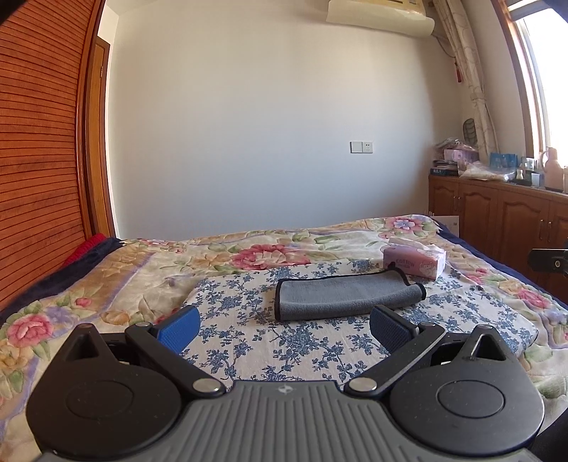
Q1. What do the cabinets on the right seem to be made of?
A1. Brown wood

Q2. What's the z-distance of the floral quilt @ x=107, y=284 from the camera? Measure in centimeters. Just the number.
A2. 58.8

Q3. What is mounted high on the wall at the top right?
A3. An air conditioner

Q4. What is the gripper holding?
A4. Nothing

